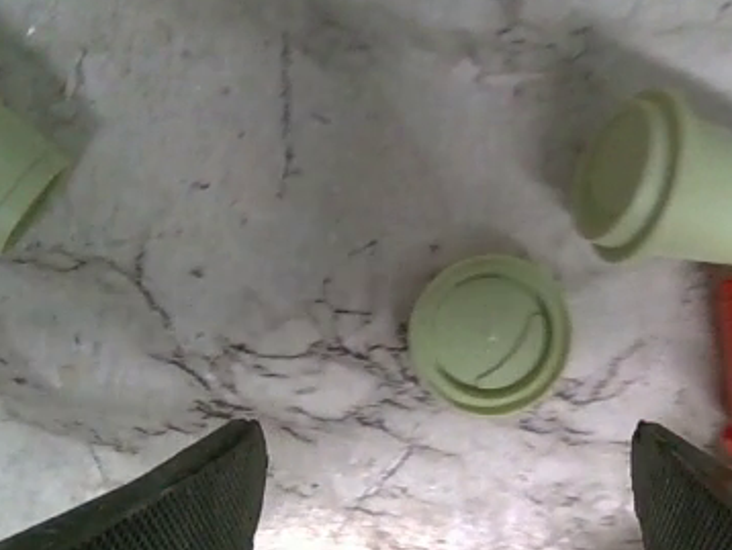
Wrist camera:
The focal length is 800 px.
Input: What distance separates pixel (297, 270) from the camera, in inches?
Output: Maybe 7.2 inches.
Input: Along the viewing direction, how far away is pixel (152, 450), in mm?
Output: Close to 188 millimeters.
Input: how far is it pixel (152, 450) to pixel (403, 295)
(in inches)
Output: ~2.7 inches
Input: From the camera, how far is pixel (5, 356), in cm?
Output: Around 18.5 centimeters.
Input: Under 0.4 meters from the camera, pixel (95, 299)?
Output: Yep
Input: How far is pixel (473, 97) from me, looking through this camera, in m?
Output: The depth is 0.177 meters.
